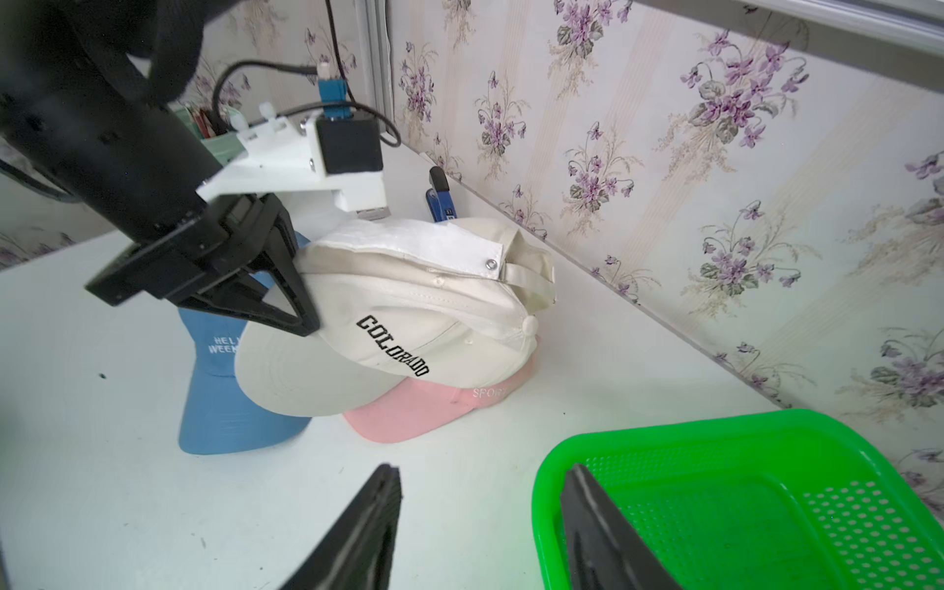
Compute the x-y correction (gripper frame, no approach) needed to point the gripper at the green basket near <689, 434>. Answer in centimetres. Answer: right 21.0 and down 17.5
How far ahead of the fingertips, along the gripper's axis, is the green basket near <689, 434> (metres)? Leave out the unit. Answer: 0.174
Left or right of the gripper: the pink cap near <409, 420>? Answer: left
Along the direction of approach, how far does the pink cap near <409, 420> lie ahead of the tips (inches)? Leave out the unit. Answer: 8.7
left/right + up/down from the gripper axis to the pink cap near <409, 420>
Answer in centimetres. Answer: left 7.9 and down 20.8
